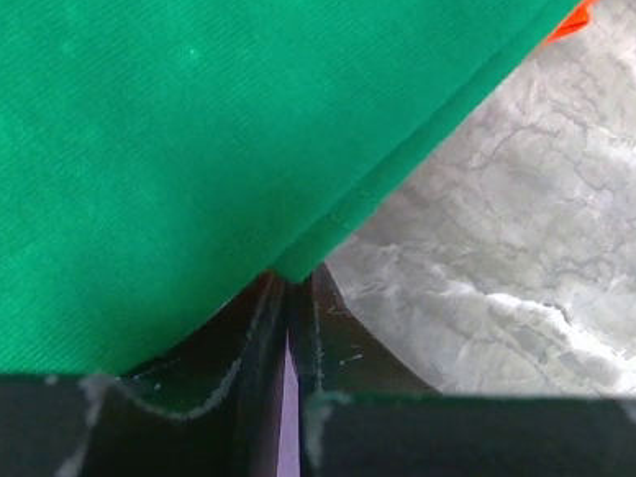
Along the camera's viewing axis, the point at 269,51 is 0.08 meters out.
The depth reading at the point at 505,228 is 0.16 meters.
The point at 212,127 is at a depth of 0.08 meters.
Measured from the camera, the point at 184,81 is 0.08 meters away.
